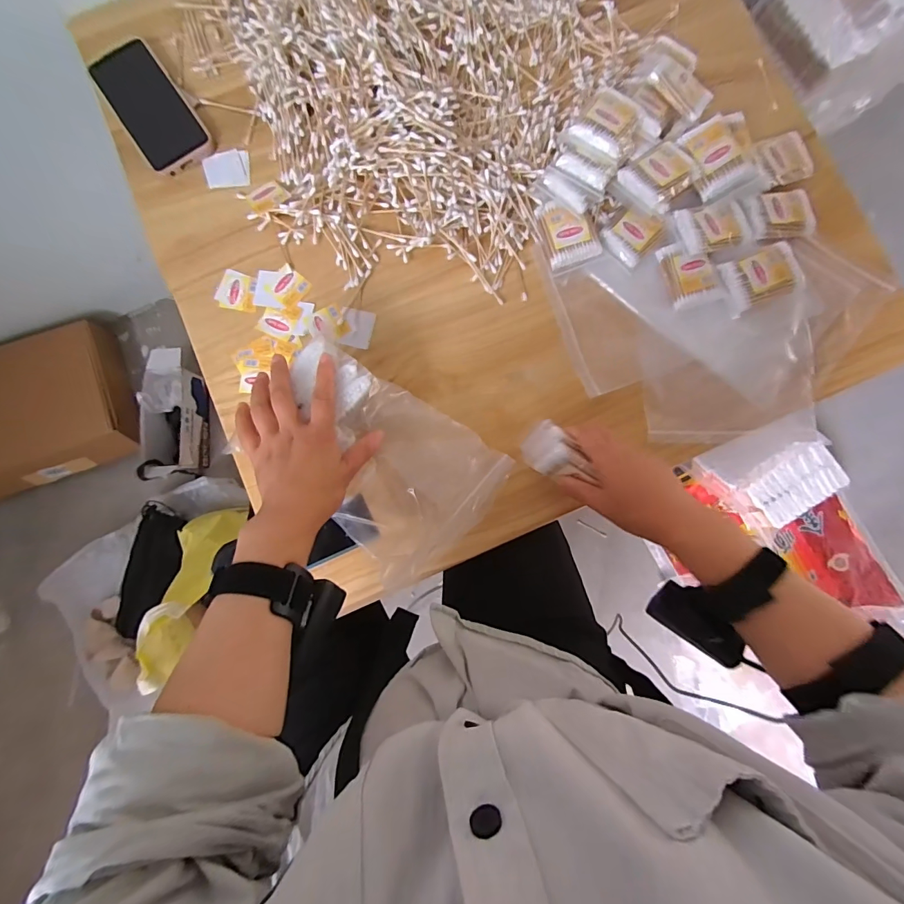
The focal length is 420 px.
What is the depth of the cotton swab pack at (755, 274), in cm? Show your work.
Edge pixels: (727, 292), (797, 261)
Physical size across the view ~ 8.5 cm
Size in the image = sqrt((797 - 727)**2 + (292 - 261)**2) = 77 px
Distance from the camera = focal length * physical size / size in the image = 420 * 8.5 / 77 = 46.4 cm
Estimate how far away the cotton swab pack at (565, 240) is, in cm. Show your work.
Edge pixels: (551, 201), (577, 266)
Physical size across the view ~ 7.8 cm
Size in the image = sqrt((577 - 551)**2 + (266 - 201)**2) = 70 px
Distance from the camera = focal length * physical size / size in the image = 420 * 7.8 / 70 = 46.8 cm
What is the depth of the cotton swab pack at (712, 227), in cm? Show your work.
Edge pixels: (677, 236), (747, 220)
Physical size across the view ~ 7.9 cm
Size in the image = sqrt((747 - 677)**2 + (236 - 220)**2) = 72 px
Distance from the camera = focal length * physical size / size in the image = 420 * 7.9 / 72 = 46.1 cm
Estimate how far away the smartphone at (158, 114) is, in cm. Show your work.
Edge pixels: (113, 50), (188, 163)
Physical size across the view ~ 15.7 cm
Size in the image = sqrt((188 - 113)**2 + (163 - 50)**2) = 136 px
Distance from the camera = focal length * physical size / size in the image = 420 * 15.7 / 136 = 48.5 cm
